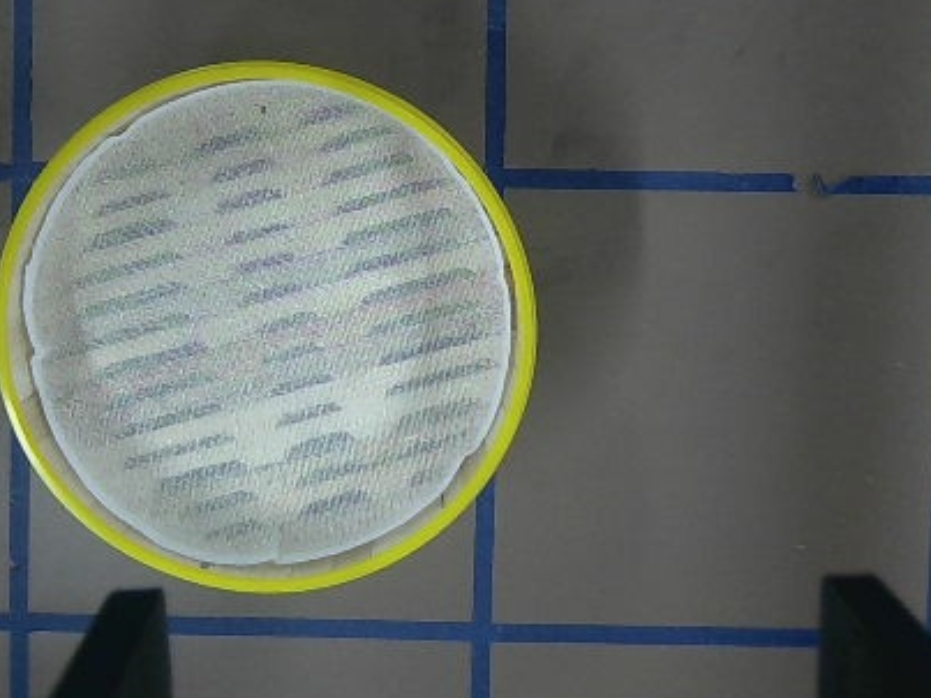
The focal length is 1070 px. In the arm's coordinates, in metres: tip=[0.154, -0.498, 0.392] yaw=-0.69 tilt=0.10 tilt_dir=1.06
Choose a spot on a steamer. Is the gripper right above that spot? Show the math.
Steamer: at (269, 327)
Where the gripper would land: (450, 348)
Gap right in the image ≈ -0.080 m
Gap up in the image ≈ 0.010 m
Image right, in the arm's axes = (cos(yaw), sin(yaw)) = (cos(-0.69), sin(-0.69)) = (0.771, -0.637)
Image up, in the arm's axes = (-sin(yaw), cos(yaw)) = (0.637, 0.771)
Move = gap right × image right + gap up × image up = -0.080 × (0.771, -0.637) + 0.010 × (0.637, 0.771) = (-0.055, 0.059) m
Goal = tip + move = (0.154, -0.498) + (-0.055, 0.059) = (0.099, -0.439) m
Length of the move = √((-0.055)² + 0.059²) = 0.081 m
Lined up (within 0.02 m)? 0.081 ≥ 0.02, so no
